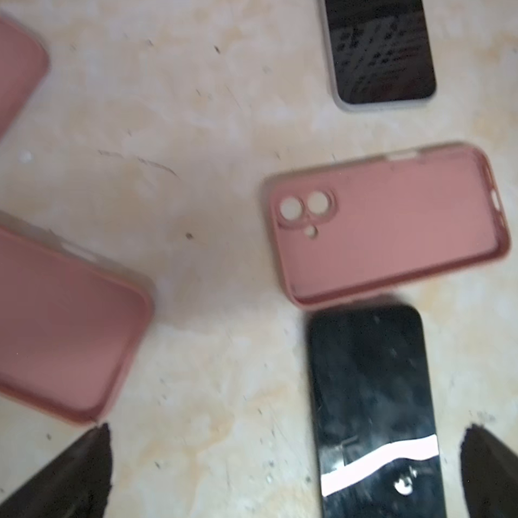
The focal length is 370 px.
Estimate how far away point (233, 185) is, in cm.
22.9
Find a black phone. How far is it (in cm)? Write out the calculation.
Location: (374, 427)
Endpoints: (314, 446), (436, 434)
Apparent size = sqrt((436 - 314)^2 + (446 - 434)^2) = 123 px
Physical size: about 7.4 cm
Depth = focal length * physical size / apparent size = 370 * 7.4 / 123 = 22.3 cm
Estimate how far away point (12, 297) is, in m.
0.206
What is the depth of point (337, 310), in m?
0.224
